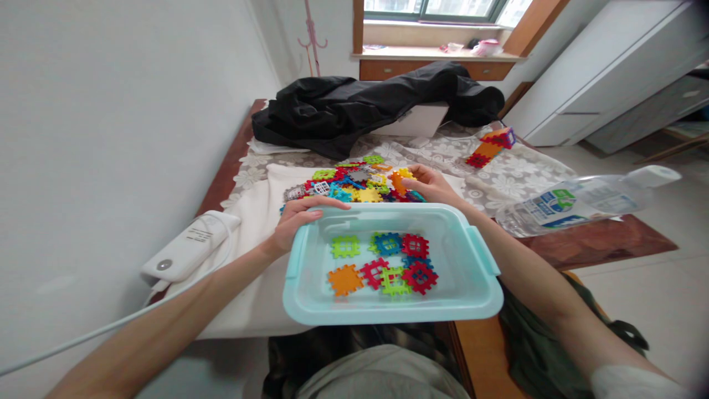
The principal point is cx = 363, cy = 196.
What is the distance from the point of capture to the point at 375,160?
510 mm

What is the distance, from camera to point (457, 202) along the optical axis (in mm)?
307

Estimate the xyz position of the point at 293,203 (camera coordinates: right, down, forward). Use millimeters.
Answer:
(-102, 13, 257)

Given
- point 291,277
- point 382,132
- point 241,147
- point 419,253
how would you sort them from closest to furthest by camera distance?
point 291,277, point 419,253, point 241,147, point 382,132

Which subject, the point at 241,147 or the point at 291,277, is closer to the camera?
the point at 291,277

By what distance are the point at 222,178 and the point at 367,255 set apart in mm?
441

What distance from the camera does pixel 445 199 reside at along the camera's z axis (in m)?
0.307

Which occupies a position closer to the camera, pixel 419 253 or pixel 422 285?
pixel 422 285

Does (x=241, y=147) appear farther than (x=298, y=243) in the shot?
Yes

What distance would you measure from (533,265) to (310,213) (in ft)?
1.128

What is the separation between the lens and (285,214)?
25.5cm

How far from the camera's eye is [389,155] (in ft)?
1.765

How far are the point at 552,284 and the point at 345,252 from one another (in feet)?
1.038

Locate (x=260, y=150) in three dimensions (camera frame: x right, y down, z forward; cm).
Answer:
(-30.4, -17.9, 51.8)

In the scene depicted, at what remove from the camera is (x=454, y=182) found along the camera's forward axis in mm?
449

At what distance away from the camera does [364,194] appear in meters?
0.373

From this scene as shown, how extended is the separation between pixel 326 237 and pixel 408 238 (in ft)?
0.521

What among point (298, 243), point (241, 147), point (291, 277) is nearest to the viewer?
point (291, 277)

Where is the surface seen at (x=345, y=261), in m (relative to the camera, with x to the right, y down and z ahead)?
(-0.033, 0.158, 0.318)

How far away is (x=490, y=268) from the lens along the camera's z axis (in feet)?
0.688

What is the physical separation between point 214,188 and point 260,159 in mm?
154

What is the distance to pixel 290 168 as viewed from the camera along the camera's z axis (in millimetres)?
433

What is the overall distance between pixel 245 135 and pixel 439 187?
2.087 ft
